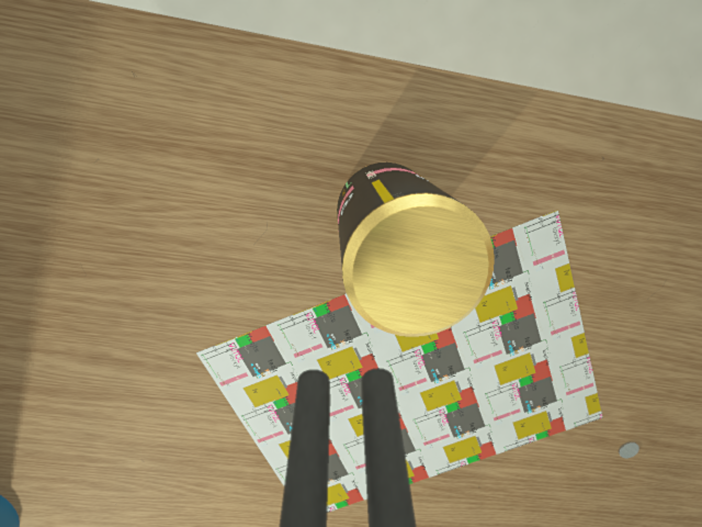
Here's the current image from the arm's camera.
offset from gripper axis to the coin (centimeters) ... 27 to the right, 24 down
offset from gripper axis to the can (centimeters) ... 3 to the right, 2 up
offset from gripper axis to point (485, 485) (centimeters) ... 14 to the right, 28 down
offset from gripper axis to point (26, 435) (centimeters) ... 27 to the left, 20 down
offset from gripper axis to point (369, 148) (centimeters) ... 2 to the right, 3 up
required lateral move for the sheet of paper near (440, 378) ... right
